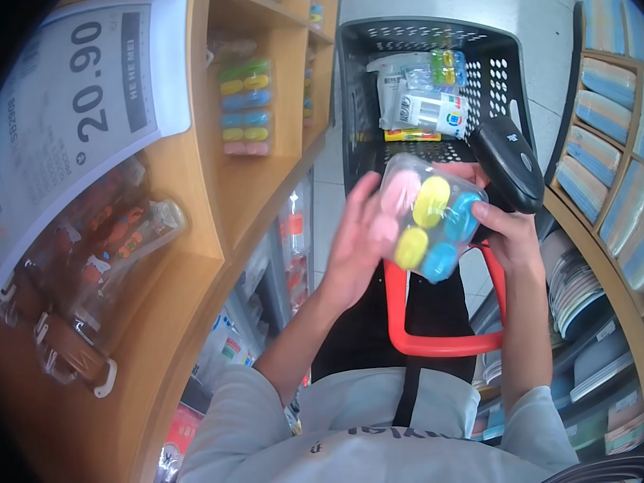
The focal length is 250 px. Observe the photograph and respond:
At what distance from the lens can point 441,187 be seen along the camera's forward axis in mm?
214

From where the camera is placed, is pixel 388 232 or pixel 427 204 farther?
pixel 388 232

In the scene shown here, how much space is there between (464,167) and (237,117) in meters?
0.468

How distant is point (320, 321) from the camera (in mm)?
301

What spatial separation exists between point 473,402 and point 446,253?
1.356 feet

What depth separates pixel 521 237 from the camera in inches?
7.14

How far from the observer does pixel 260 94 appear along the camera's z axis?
45.5cm

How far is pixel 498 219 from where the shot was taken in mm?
188

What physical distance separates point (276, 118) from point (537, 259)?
589 mm

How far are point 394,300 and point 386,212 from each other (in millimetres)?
202

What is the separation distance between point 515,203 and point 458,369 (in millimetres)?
390

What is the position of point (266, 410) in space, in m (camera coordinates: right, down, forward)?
(-0.077, 0.213, 0.259)

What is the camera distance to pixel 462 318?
0.527m

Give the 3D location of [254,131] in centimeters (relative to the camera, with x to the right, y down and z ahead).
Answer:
(-15.2, -24.3, 49.8)

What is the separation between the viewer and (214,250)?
0.294 m

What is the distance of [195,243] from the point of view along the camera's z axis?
0.969ft

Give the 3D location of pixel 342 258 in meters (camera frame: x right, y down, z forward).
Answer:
(0.022, 0.018, 0.269)

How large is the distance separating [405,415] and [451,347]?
14.9 cm

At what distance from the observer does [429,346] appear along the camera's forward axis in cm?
33.6
